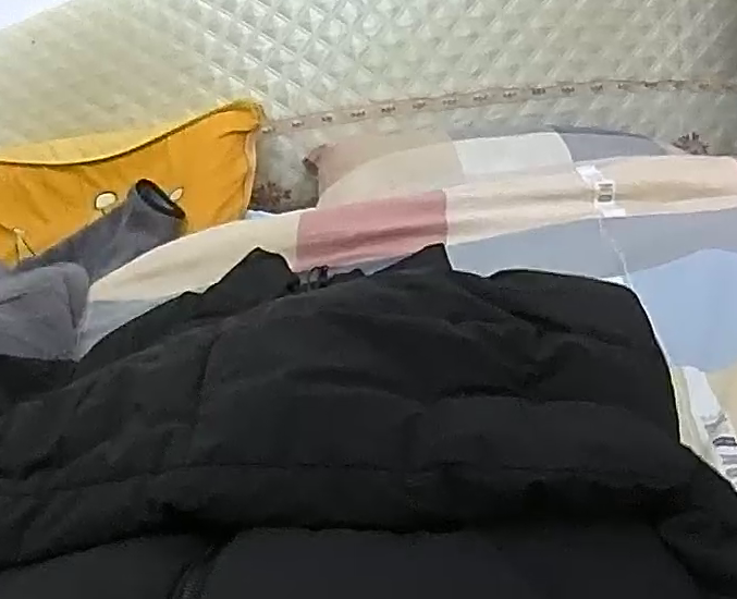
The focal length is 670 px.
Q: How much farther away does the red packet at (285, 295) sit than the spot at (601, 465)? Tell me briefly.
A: This image doesn't seem to have a red packet in it.
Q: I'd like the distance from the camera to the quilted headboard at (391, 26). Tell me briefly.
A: Close to 44.7 in.
